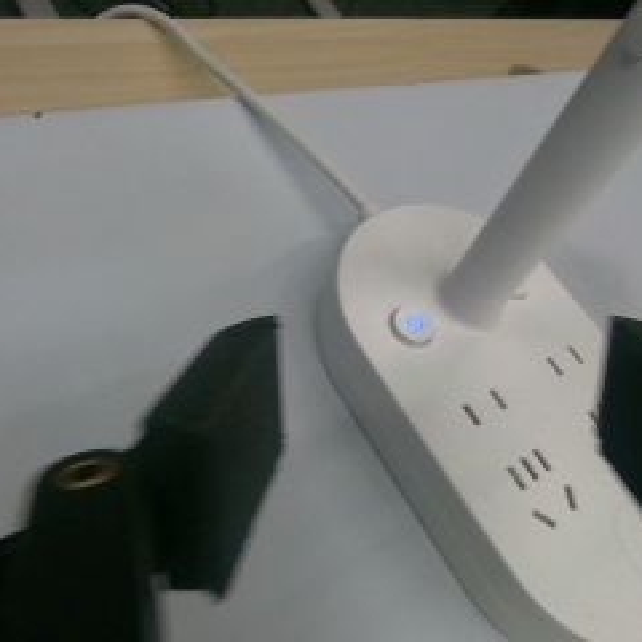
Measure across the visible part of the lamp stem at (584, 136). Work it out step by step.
True size ≈ 2.0 cm
Edges: (559, 115), (618, 166)
Size in the image = √((618 − 559)² + (166 − 115)²) = 78 px
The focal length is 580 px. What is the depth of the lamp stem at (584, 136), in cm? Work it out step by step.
Depth = focal length × true size ÷ size in the image = 580 × 2.0 ÷ 78 = 14.9 cm
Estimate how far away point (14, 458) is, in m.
0.162
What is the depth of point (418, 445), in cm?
18.0
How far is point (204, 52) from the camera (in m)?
0.303
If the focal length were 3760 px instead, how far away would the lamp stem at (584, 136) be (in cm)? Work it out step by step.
Depth = focal length × true size ÷ size in the image = 3760 × 2.0 ÷ 78 = 96.4 cm
